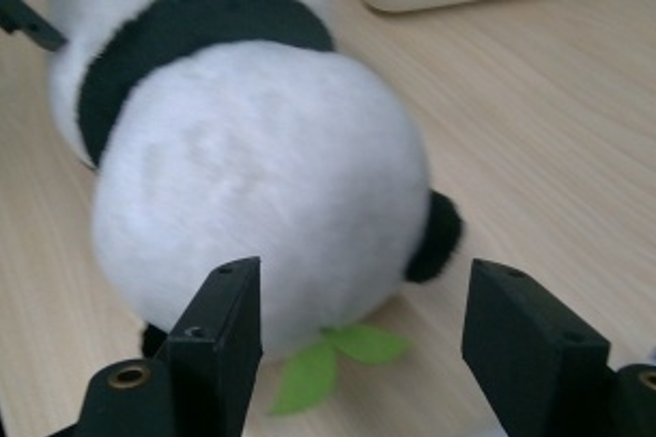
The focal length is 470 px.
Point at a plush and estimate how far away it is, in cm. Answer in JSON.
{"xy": [246, 138], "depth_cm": 14.4}
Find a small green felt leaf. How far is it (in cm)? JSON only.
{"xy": [310, 369], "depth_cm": 16.3}
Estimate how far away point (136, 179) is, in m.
0.147
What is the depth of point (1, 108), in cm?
34.9
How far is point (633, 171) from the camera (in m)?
0.257
